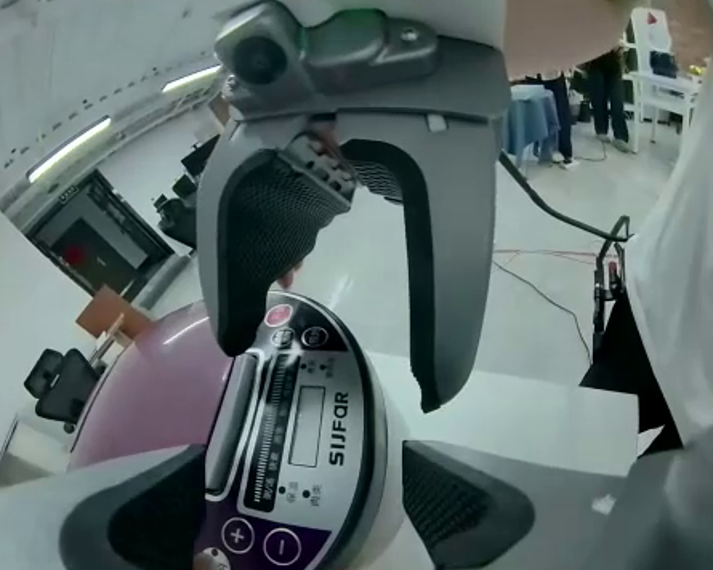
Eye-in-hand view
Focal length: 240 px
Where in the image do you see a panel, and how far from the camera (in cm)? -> column 294, row 445, 9.1 centimetres
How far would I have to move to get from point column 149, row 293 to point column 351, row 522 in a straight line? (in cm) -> 506.0 centimetres
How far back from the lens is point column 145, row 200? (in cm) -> 340.3 centimetres
